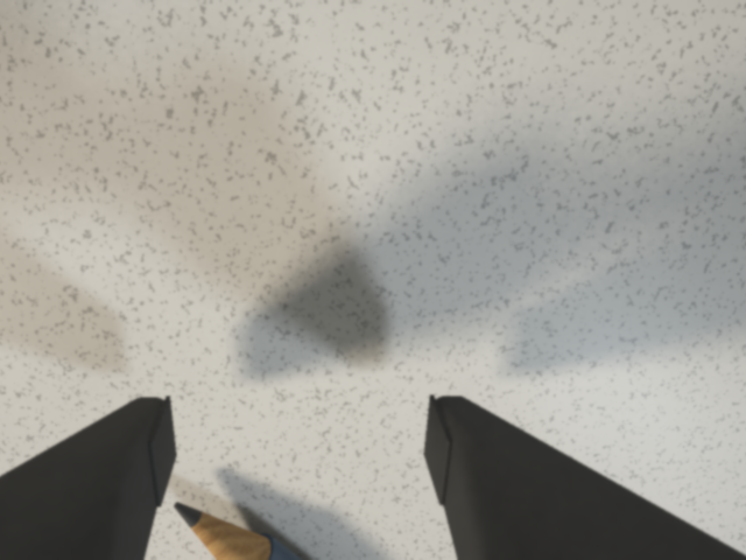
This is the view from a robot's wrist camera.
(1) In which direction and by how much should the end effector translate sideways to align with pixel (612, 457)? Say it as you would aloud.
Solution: Right nine centimetres
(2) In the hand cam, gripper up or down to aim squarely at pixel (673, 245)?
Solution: Up
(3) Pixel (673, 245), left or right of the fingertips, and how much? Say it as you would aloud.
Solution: Right nine centimetres
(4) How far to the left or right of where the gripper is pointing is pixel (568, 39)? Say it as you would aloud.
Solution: Right six centimetres
